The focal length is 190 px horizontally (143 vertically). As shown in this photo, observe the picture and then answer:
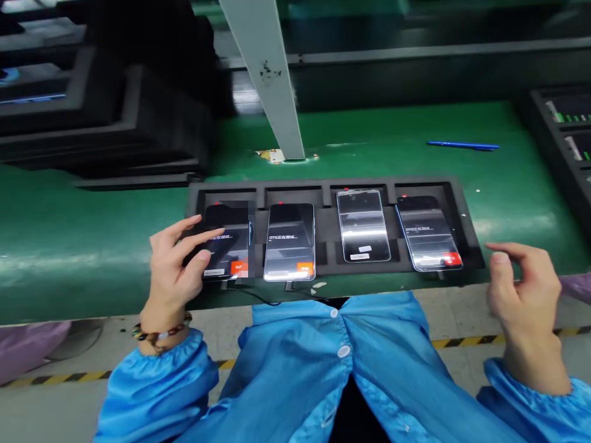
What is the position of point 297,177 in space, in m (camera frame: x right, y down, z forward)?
(0.007, -0.118, 0.385)

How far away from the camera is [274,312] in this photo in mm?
472

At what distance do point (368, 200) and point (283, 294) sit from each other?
0.870ft

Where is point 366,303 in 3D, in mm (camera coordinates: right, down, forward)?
(159, 243, 409)

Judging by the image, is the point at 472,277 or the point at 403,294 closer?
the point at 472,277

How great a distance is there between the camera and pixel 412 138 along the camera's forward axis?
371 millimetres

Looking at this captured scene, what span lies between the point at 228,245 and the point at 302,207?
162 mm

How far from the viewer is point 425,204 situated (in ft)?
1.053

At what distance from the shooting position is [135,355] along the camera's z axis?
0.940 feet

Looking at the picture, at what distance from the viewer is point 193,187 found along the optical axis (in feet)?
1.206

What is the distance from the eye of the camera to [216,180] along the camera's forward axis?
0.405m

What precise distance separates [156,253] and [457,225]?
18.62 inches

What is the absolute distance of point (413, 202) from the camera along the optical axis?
0.326 m

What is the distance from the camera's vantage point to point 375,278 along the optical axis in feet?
1.004

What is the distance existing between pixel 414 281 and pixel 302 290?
0.628 ft

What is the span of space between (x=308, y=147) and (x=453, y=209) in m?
0.322

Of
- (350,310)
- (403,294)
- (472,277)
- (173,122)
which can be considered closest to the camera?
(472,277)

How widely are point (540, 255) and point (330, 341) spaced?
1.063 feet

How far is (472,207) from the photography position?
1.064 feet

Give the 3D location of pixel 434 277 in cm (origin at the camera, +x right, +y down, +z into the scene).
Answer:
(23.4, 12.6, 29.3)

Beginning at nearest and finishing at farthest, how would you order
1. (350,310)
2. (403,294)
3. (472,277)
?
(472,277) → (350,310) → (403,294)

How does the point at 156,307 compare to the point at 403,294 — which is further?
the point at 403,294
